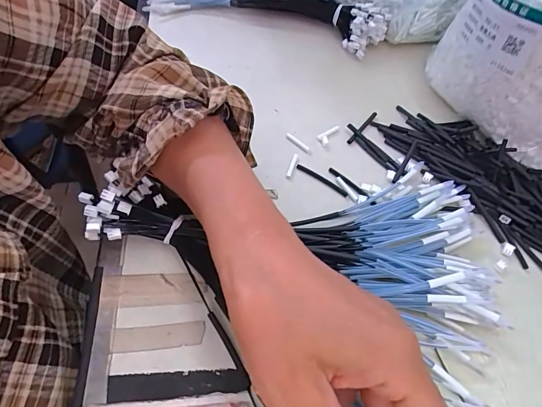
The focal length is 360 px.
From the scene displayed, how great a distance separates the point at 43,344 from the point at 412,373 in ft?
0.624

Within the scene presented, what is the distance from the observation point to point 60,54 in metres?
0.216

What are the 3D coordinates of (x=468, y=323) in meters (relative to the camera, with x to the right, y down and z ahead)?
(0.133, 0.081, 0.244)

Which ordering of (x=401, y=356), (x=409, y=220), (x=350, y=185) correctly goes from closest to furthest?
(x=401, y=356) → (x=409, y=220) → (x=350, y=185)

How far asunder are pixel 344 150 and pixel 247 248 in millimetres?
193

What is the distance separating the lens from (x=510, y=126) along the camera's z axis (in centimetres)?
31.7

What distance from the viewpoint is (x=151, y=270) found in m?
0.252

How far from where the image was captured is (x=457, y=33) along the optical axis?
32.8cm

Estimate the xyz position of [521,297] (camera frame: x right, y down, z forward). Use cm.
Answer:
(18.1, 6.8, 26.4)

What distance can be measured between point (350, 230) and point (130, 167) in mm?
153

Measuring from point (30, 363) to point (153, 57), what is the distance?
0.198 metres

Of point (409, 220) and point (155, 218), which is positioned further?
point (409, 220)

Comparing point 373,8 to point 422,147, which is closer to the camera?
point 422,147

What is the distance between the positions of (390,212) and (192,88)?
0.558 ft

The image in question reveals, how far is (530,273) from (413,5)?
30.4 centimetres

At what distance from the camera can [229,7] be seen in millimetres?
437

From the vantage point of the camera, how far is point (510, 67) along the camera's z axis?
28.8 cm

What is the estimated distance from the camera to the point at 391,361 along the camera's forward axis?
0.470 ft

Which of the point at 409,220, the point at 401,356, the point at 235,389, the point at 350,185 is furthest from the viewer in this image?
the point at 350,185

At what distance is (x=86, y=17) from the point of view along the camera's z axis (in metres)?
0.227

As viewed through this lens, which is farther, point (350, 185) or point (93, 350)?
point (350, 185)

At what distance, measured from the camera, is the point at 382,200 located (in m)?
0.292

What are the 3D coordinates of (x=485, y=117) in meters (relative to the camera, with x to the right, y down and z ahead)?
(0.193, -0.078, 0.329)
